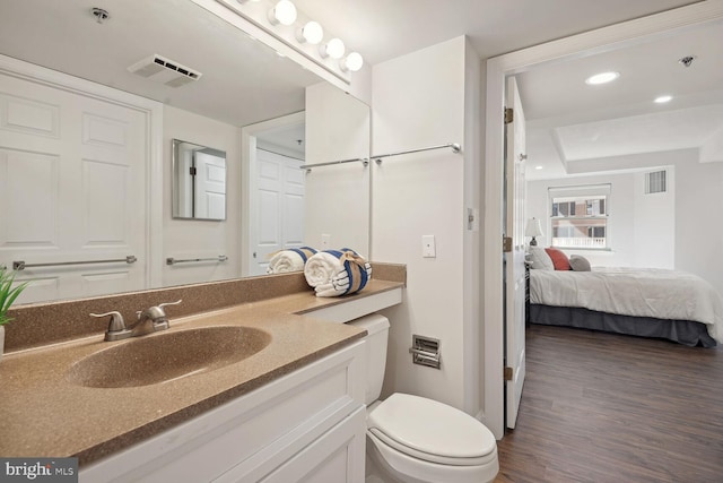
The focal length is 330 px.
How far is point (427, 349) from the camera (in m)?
1.73
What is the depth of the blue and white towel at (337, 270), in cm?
148.1
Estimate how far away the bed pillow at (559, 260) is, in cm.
435.2
